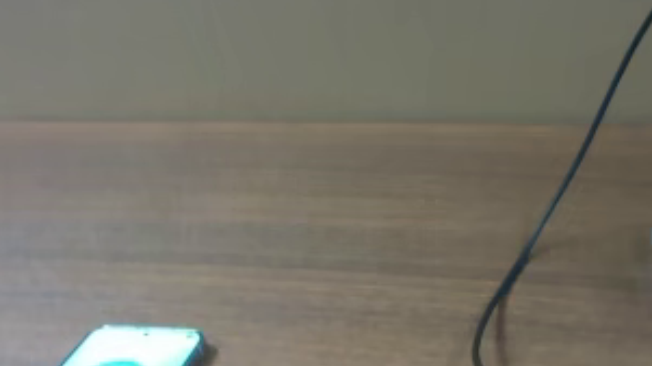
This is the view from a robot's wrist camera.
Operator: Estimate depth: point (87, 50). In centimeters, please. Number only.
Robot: 70.2
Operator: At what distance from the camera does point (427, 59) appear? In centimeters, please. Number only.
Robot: 60.6
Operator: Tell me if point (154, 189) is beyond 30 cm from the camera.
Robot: Yes.
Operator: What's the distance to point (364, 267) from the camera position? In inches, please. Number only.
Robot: 17.2
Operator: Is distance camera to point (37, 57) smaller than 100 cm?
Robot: Yes.
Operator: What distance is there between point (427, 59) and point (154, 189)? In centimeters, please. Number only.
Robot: 24.9
